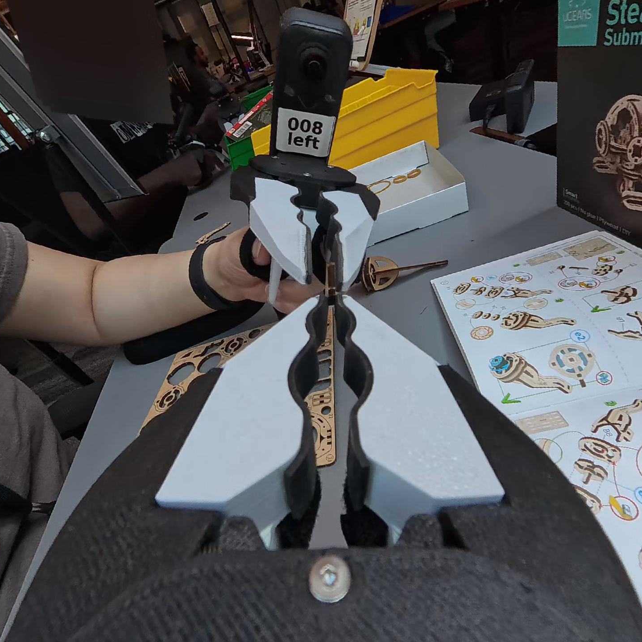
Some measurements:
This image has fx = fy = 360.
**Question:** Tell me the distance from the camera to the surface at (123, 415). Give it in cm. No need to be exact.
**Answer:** Roughly 36 cm.

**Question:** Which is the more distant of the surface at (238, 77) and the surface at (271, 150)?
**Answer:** The surface at (238, 77) is the farther one.

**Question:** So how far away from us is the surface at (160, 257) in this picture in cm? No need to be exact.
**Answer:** Maybe 39 cm.

